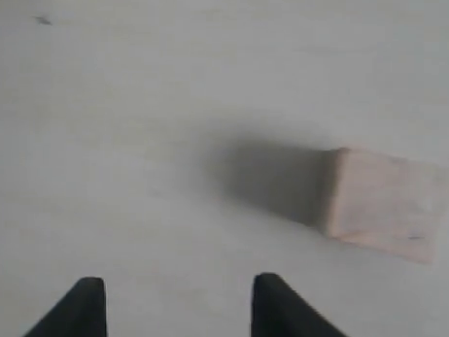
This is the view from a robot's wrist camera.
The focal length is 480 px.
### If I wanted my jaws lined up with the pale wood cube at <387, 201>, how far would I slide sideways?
3 in right

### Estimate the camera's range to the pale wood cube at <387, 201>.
8 in

